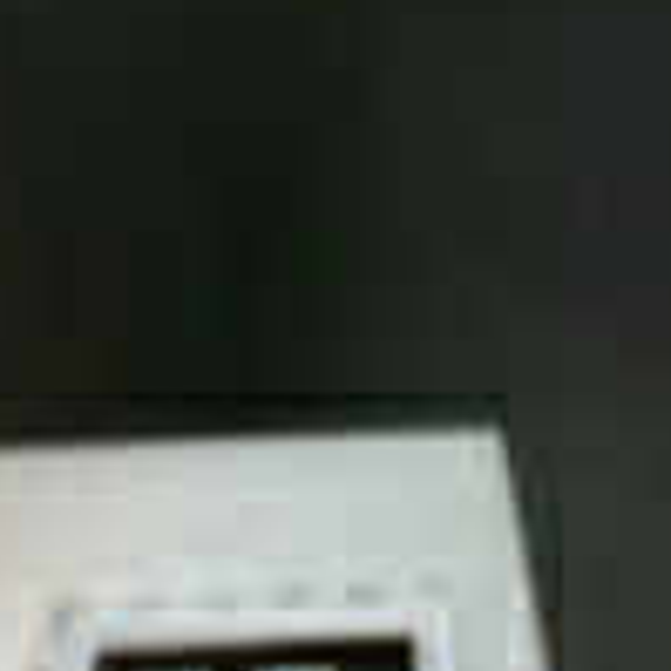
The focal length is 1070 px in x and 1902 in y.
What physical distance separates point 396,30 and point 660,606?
5.6cm

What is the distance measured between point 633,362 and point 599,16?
0.025 meters

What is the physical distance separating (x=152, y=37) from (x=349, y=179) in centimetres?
2.5

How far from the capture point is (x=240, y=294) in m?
0.134

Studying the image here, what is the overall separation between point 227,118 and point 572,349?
0.046m

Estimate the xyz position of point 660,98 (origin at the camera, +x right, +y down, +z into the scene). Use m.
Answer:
(0.039, -0.016, 0.129)

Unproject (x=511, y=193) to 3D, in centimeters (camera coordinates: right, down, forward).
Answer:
(2.2, -1.0, 13.2)

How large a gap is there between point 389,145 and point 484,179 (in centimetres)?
1.2

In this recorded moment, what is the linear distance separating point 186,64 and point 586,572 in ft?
0.209

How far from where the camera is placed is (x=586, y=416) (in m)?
0.137

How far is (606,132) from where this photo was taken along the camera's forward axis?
0.130m

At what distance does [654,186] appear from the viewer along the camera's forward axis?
13.1cm

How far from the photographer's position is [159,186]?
5.19 inches

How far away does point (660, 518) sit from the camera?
13.9cm

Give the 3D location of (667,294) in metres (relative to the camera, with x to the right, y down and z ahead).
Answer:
(0.042, -0.003, 0.134)

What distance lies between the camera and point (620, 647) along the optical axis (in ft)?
0.469

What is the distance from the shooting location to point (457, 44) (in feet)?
0.421

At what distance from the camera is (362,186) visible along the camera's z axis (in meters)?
0.131
